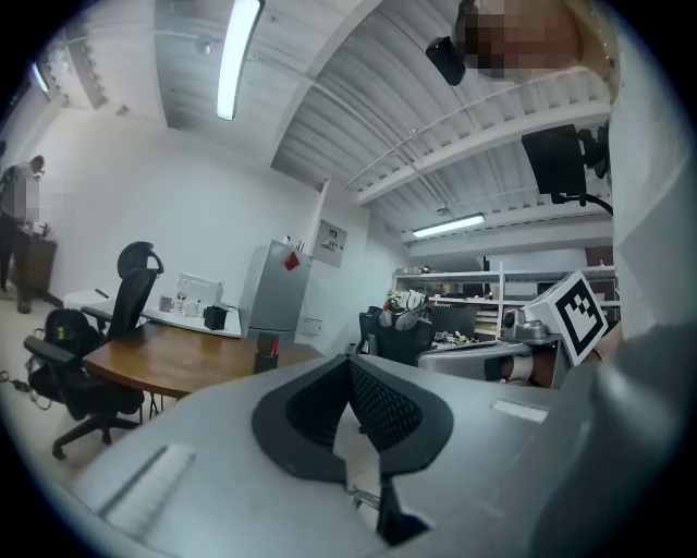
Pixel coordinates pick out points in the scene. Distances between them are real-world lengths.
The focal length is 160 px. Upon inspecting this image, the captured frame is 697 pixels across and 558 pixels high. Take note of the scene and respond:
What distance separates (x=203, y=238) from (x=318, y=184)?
6.369ft

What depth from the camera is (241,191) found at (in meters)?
1.776

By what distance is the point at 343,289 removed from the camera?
2533mm

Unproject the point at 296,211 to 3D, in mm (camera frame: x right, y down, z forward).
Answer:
(-754, -956, 2266)

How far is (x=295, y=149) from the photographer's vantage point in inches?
76.78

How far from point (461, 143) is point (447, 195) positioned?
3.376 feet

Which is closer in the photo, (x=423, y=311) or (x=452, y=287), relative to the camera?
(x=423, y=311)

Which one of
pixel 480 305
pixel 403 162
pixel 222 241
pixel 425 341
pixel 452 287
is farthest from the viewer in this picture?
pixel 452 287

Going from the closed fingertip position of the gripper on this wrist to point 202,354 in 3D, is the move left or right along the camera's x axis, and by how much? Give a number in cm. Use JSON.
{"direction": "left", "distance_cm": 60.8}

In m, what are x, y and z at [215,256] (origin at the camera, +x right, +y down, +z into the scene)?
(-1.546, -0.237, 1.602)

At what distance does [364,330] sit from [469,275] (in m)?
1.925

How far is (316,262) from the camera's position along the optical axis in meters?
2.257

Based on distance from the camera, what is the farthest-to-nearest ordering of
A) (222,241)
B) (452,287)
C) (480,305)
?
(452,287), (480,305), (222,241)

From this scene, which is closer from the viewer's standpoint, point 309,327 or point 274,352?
point 274,352

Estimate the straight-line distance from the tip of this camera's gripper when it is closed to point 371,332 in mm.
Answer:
1488

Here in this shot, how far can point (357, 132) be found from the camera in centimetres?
160.1

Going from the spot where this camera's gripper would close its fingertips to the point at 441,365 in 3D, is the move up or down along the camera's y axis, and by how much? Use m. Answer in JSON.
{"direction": "down", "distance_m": 0.024}

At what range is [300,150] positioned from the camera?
1972mm

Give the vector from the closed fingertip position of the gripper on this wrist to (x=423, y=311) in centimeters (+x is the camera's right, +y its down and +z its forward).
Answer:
(59.1, 22.0, 112.7)

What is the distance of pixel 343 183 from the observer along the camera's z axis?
8.468 ft

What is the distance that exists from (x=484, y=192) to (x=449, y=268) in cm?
223.3

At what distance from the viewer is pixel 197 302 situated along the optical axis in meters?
0.877

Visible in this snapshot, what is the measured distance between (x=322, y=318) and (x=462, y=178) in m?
2.818

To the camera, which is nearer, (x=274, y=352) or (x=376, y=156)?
(x=274, y=352)

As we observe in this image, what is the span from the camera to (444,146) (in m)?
1.454

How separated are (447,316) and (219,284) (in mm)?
2708

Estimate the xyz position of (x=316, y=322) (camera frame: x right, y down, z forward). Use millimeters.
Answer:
(-443, 628, 2221)
